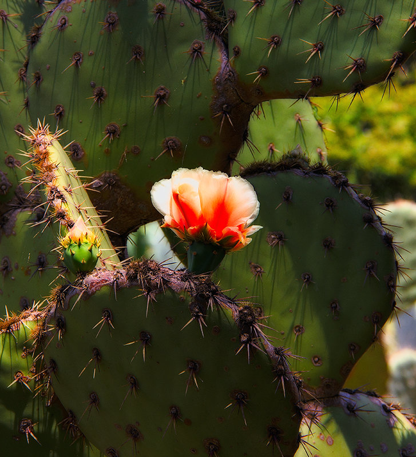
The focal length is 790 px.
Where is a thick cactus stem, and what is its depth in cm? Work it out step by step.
Pixel: (68, 203)
Endpoints: (38, 121), (95, 264)
Size in pixels = √((95 - 38)² + (264 - 121)²) = 154 px
Physical size ≈ 10.4 cm
Distance from the camera = focal length · physical size / size in pixels = 790 · 10.4 / 154 = 53.4 cm
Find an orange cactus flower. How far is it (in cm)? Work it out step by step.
Pixel: (208, 207)
Endpoints: (151, 189), (260, 226)
Size in pixels = √((260 - 151)² + (226 - 189)²) = 115 px
Physical size ≈ 6.7 cm
Distance from the camera = focal length · physical size / size in pixels = 790 · 6.7 / 115 = 46.0 cm
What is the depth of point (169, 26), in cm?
61.8
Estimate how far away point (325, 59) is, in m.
0.563
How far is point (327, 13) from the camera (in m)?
0.564
